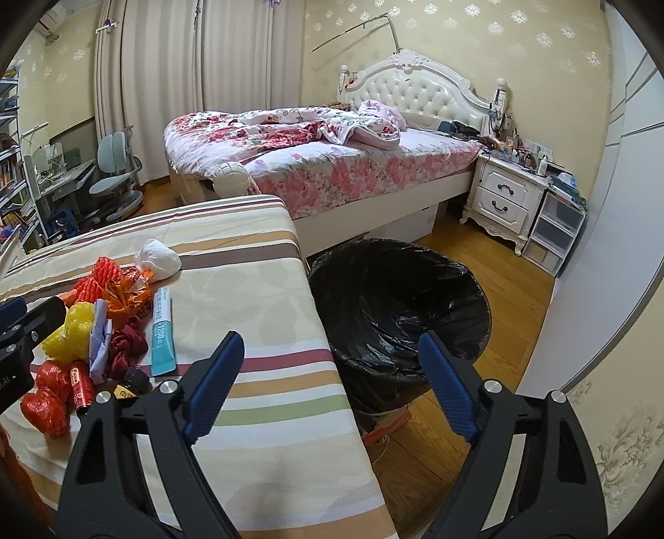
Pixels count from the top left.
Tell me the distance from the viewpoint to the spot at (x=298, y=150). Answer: 75.0 cm
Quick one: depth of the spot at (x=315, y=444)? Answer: 13.6 cm
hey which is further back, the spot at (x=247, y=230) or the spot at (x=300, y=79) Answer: The spot at (x=300, y=79)
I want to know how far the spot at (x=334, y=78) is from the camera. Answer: 254.5 cm
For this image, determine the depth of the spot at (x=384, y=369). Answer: 28.8 cm
